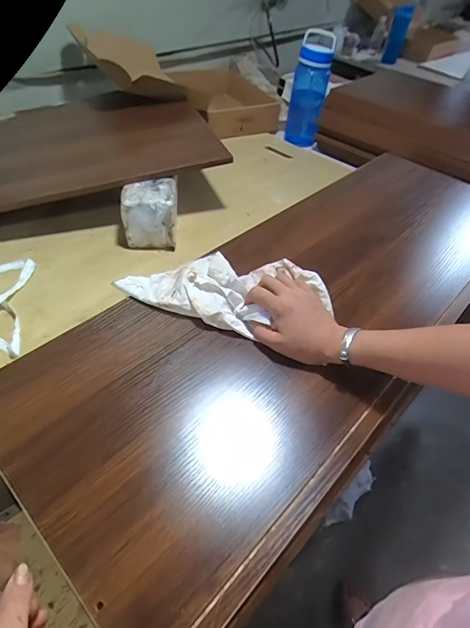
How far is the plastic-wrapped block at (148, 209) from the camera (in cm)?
78.6
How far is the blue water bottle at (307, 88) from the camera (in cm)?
114.7
